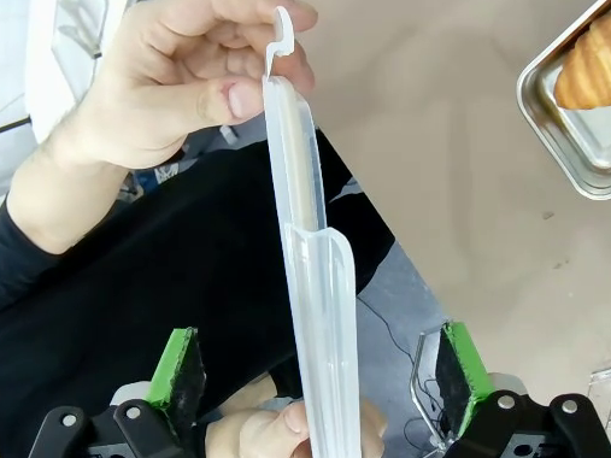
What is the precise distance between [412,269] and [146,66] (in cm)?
153.6

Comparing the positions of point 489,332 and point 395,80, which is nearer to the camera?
point 395,80

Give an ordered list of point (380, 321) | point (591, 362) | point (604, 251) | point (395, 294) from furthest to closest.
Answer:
point (380, 321) → point (395, 294) → point (591, 362) → point (604, 251)

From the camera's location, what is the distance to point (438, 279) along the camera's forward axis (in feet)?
1.694

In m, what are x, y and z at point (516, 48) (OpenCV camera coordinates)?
(0.193, -0.163, 0.342)

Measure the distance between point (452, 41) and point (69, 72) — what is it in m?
1.061

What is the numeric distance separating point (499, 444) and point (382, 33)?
1.418 ft

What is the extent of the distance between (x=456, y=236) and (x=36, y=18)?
1.372m

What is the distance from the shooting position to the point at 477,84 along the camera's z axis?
1.256ft

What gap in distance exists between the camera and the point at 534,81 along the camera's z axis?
0.315 metres

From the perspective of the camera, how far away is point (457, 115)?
0.411 metres

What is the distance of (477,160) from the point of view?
1.374 feet

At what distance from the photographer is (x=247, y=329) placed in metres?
0.564

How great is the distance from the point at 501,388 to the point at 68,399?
48.7 cm

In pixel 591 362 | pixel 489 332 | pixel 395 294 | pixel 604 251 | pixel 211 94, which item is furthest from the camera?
pixel 395 294

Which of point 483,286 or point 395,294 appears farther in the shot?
point 395,294

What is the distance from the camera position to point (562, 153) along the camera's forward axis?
31.9cm

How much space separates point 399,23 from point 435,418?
193.8cm

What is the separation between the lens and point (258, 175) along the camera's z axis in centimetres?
63.6

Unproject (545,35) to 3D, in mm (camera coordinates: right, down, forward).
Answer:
(212, -169, 318)

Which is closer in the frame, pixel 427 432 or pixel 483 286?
pixel 483 286

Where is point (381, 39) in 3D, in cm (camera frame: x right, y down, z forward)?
(8.1, -20.1, 42.8)

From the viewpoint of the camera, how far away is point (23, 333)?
42.9cm
